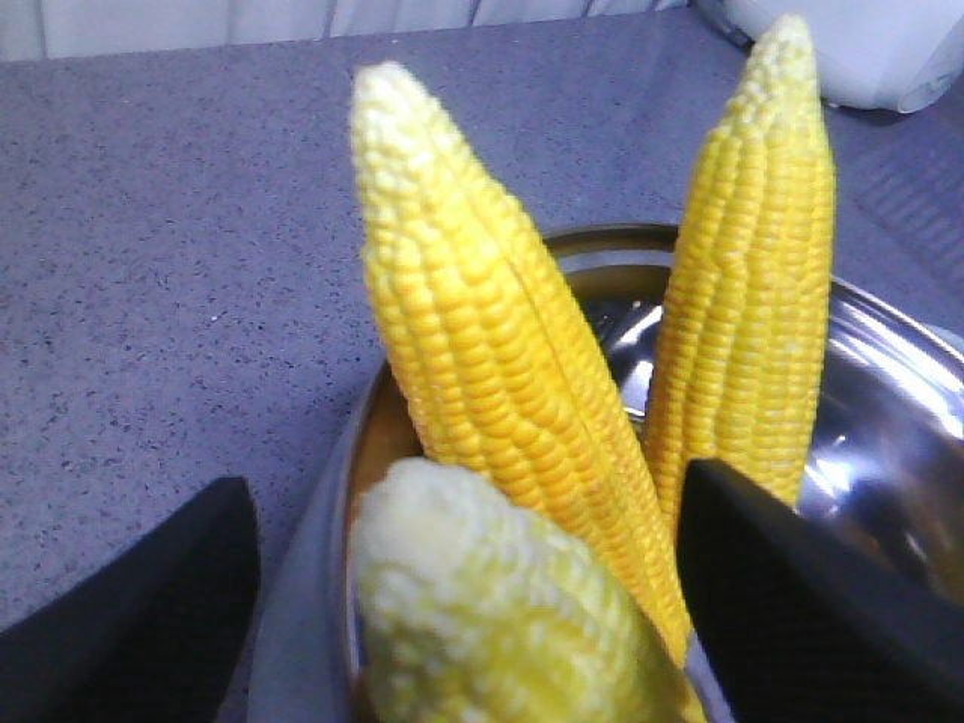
(1) For alignment with the cob seen at 741,342, would you move the gripper left or right? Use a full sentence.
Solution: Aligning the TCP with the cob seen at 741,342 requires a shift to the right.
(2) Forward distance along the tool axis, fingertips to the cob seen at 741,342? [centimeters] Use a full sentence.
Solution: The approach-axis offset between the TCP and the cob seen at 741,342 is 9.7 cm.
